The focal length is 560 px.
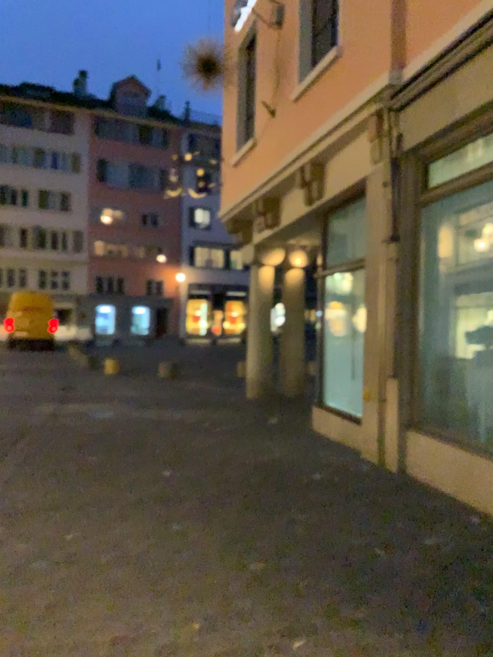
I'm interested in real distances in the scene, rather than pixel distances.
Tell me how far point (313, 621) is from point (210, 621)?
46cm

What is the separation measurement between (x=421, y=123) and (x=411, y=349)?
75.2 inches

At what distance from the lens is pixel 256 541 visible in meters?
3.38

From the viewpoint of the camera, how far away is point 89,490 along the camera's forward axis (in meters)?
4.45

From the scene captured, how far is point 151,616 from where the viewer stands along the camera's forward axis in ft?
8.23

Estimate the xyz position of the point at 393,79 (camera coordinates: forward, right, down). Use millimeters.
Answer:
(4855, 1288, -2114)

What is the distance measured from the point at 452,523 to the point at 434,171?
283 centimetres

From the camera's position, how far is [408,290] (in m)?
4.94

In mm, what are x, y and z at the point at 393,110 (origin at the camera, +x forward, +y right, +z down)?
(4988, 1323, -1895)

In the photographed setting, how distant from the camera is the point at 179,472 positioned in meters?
5.00

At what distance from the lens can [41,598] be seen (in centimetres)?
271

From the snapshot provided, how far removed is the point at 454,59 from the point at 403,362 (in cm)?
244

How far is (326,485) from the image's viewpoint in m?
4.57

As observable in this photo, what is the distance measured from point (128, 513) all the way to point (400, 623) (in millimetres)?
2092

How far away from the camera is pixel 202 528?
3.60 m

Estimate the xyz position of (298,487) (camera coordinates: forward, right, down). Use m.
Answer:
(4.51, 0.43, 1.35)

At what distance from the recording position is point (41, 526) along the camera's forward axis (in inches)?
144

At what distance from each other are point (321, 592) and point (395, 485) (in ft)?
6.70
